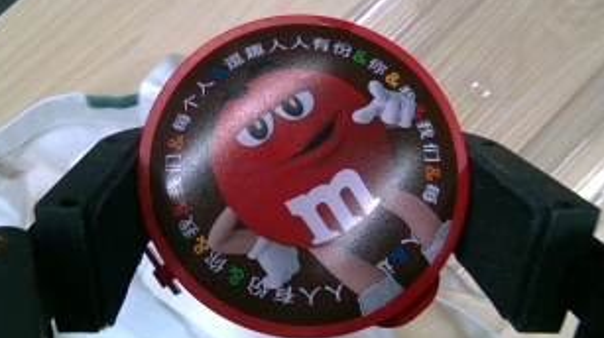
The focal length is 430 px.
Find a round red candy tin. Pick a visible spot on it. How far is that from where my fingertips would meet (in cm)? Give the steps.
Where the fingertips would meet: pixel (305, 164), depth ≈ 11.2 cm
Round red candy tin: pixel (303, 158), depth ≈ 7.2 cm
Forward = object depth - fingertip depth = 7.2 - 11.2 = -4.0 cm
Right of the fingertips ≈ -0.4 cm
Down from the fingertips ≈ -0.2 cm
Total distance = √(forward² + right² + down²) = √((-4.0)² + (-0.4)² + (-0.2)²) = 4.0 cm
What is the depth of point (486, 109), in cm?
30.4
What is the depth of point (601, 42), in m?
0.306
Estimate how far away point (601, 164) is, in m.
0.287
